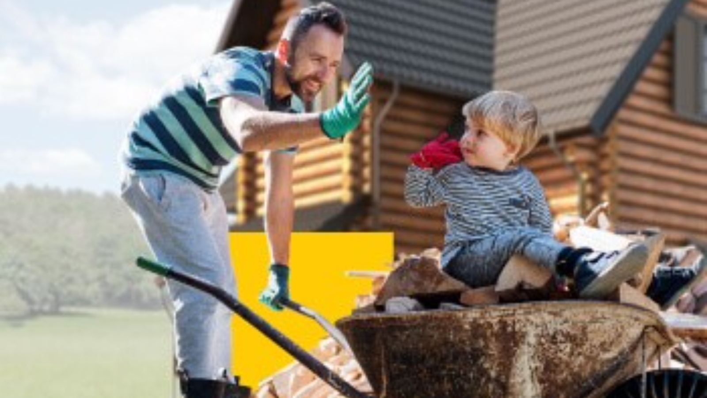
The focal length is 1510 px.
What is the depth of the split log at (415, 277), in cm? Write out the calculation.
Edge pixels: (374, 302), (468, 288)
Physical size: about 27.8 cm
Size in the image = sqrt((468 - 374)^2 + (302 - 288)^2) = 95 px
Distance from the camera = focal length * physical size / size in the image = 1510 * 27.8 / 95 = 441.9 cm
